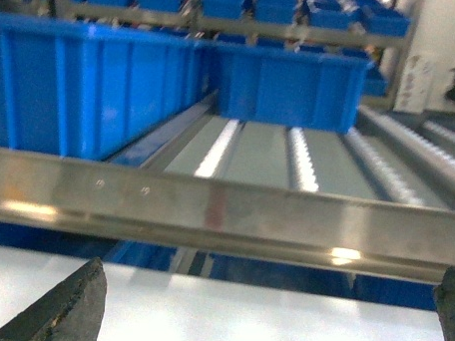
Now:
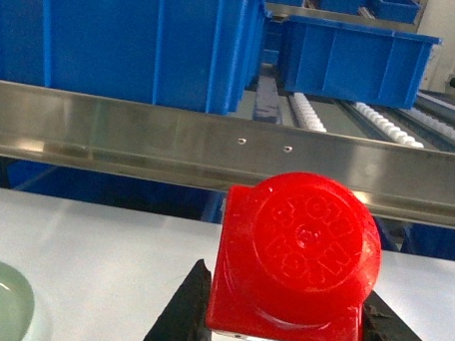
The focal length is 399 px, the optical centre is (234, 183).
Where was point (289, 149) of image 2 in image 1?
[147, 190]
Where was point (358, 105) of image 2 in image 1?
[291, 130]
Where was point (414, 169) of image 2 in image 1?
[276, 208]
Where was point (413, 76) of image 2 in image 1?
[346, 100]
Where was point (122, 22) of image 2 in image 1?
out of view
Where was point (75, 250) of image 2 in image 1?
out of view
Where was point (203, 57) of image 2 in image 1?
[51, 102]
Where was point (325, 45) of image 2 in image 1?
[254, 72]
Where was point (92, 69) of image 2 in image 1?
out of view
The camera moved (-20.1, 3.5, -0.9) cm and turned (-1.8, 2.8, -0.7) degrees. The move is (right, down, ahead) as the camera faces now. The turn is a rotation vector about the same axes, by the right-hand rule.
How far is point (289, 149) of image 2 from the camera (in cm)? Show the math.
Same point in image 1: (147, 190)
Lens distortion: small
Corrected for the turn = (147, 190) rotated by (1.8, -2.8, 0.7) degrees = (126, 176)
Disparity in x = 126 - 289 = -163 px
Pixels from centre = 126 - 234 = -108 px
Depth = (focal length * move right - pixels from centre * move ahead) / disparity = (399 * (-20.1) - (-108) * (-0.9)) / (-163) = (-8019.9 - 97.2) / (-163) = -8117.1 / (-163) = 49.8 cm
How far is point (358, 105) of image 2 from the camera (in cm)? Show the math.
Same point in image 1: (291, 130)
Lens distortion: small
Corrected for the turn = (291, 130) rotated by (1.8, -2.8, 0.7) degrees = (272, 118)
Disparity in x = 272 - 358 = -86 px
Pixels from centre = 272 - 234 = 38 px
Depth = (focal length * move right - pixels from centre * move ahead) / disparity = (399 * (-20.1) - 38 * (-0.9)) / (-86) = (-8019.9 - (-34.2)) / (-86) = -7985.7 / (-86) = 92.9 cm
